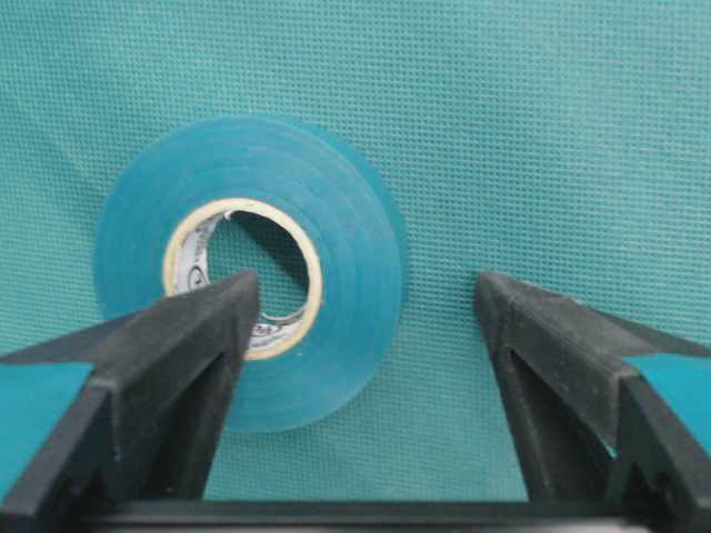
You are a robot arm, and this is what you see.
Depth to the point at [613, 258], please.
157 mm
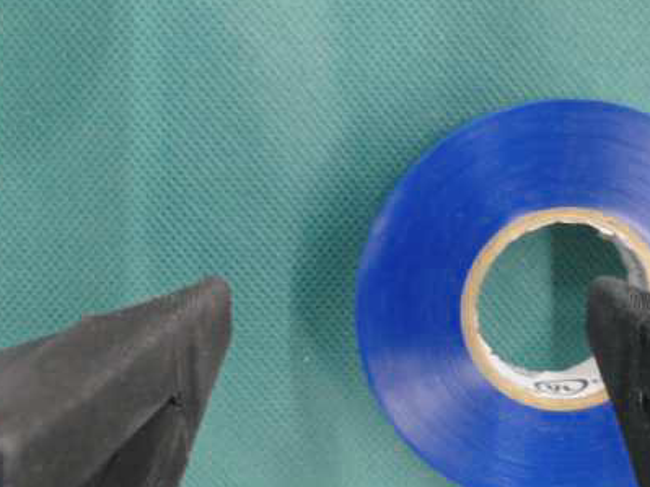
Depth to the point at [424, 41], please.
192 mm
